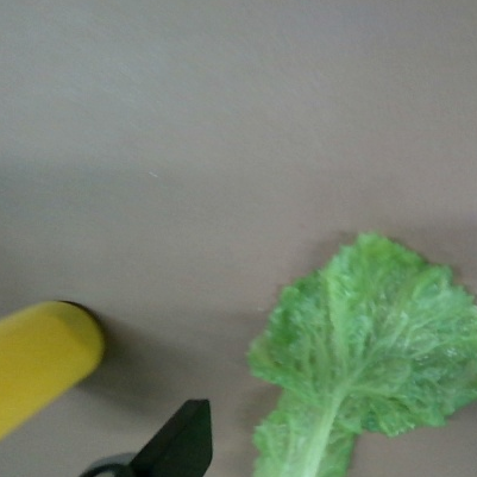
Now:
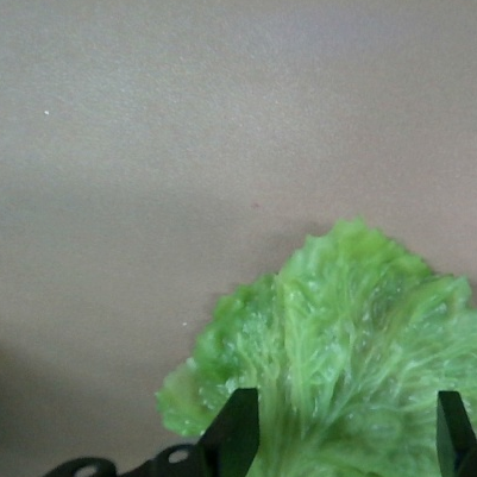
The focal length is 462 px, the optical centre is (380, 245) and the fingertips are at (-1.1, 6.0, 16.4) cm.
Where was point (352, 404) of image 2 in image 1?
[376, 355]
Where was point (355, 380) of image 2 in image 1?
[377, 338]
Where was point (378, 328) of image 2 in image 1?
[391, 304]
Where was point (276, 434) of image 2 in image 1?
[327, 377]
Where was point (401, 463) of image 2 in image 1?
[410, 390]
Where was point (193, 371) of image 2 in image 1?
[268, 338]
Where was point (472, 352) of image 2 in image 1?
[456, 315]
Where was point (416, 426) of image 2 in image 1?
[420, 366]
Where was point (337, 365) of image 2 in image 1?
[365, 329]
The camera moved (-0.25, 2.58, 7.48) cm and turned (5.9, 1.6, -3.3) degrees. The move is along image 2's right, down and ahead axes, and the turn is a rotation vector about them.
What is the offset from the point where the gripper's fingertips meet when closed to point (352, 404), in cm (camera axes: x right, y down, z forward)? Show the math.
Match in image 1: (376, 355)
Lens distortion: small
Corrected for the turn = (376, 355) rotated by (-5.9, -1.6, 3.3) degrees = (355, 406)
Parallax in x = 355 - 352 = 3 px, too small to triangulate
Depth by eye ≈ 15.6 cm
Right of the camera = (x - centre x) × depth / focal length = (352 - 380) × 15.6 / 462 = -0.9 cm
Down from the camera = (y - centre y) × depth / focal length = (404 - 245) × 15.6 / 462 = 5.4 cm
From the fingertips = (right, down, depth) - fingertips = (-0.9, 5.4, 15.6) - (-1.1, 6.0, 16.4) = (0.2, -0.6, -0.8) cm
Is that point where the fingertips would close? yes
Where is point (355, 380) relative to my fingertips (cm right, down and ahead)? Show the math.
Match in image 1: (377, 338)
Lens distortion: small
Corrected for the turn = (377, 338) rotated by (-5.9, -1.6, 3.3) degrees = (357, 388)
Parallax in y = 388 - 380 = 8 px, too small to triangulate
Depth by eye ≈ 15.7 cm
Right of the camera = (x - centre x) × depth / focal length = (355 - 380) × 15.7 / 462 = -0.8 cm
Down from the camera = (y - centre y) × depth / focal length = (380 - 245) × 15.7 / 462 = 4.6 cm
From the fingertips = (right, down, depth) - fingertips = (-0.8, 4.6, 15.7) - (-1.1, 6.0, 16.4) = (0.3, -1.4, -0.7) cm
Is that point where the fingertips would close? maybe
